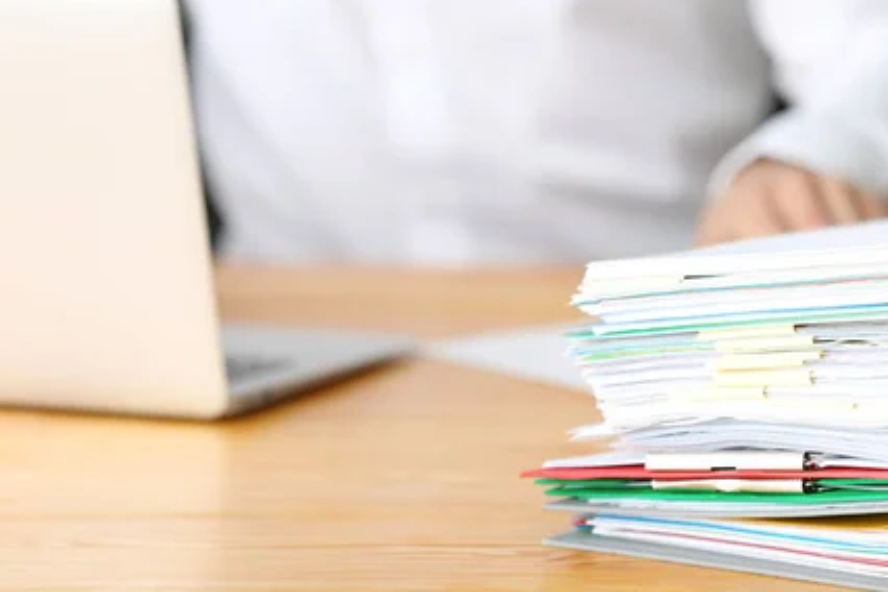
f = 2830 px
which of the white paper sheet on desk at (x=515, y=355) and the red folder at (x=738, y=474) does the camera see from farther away the white paper sheet on desk
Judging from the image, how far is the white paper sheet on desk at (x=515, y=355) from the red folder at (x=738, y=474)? approximately 49 cm
